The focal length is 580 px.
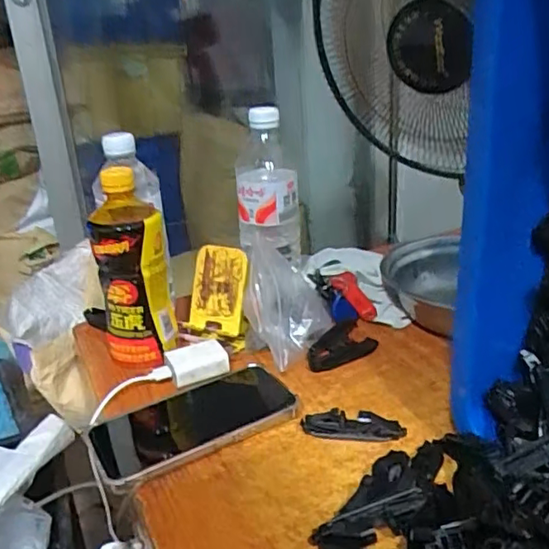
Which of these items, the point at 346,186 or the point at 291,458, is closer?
the point at 291,458

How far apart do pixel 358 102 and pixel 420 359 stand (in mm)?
820

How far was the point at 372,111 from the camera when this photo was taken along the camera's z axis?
4.201 feet

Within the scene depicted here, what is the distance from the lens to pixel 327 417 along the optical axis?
462 mm

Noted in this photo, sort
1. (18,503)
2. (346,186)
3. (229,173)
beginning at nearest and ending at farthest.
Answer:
(18,503)
(229,173)
(346,186)

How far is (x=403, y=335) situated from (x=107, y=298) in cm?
30.0

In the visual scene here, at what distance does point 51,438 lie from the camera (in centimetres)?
73.8

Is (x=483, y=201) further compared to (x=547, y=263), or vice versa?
(x=547, y=263)

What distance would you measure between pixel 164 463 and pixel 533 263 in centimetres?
30.5

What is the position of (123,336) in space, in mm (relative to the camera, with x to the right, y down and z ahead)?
(-147, 60, 564)

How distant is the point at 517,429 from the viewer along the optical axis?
1.273 ft

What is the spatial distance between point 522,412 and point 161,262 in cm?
33.1

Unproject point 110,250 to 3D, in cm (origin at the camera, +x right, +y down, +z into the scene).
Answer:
(-14.8, -2.2, 52.4)

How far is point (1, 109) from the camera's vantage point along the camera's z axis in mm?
1650

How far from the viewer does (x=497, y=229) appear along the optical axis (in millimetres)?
381

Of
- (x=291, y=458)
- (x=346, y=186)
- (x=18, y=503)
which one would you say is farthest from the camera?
(x=346, y=186)

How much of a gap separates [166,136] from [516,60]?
1.57 metres

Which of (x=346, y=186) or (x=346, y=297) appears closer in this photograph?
(x=346, y=297)

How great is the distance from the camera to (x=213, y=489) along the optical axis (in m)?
0.42

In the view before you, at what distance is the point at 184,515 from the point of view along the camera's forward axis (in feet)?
1.32

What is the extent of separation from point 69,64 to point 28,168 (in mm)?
326

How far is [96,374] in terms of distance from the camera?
0.60m

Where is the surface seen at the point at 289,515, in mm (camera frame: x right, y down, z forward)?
(10, 163, 393)
